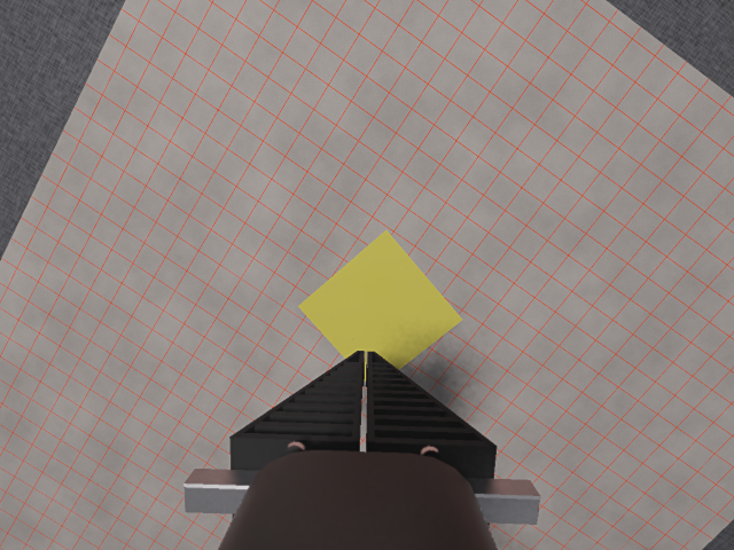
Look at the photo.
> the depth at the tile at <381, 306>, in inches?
10.0
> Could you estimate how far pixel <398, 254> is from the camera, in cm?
24.9
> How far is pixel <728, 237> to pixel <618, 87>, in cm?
15.4
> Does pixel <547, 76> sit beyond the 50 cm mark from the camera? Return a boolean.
False
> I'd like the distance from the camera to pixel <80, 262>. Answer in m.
0.266
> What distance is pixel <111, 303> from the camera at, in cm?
27.0
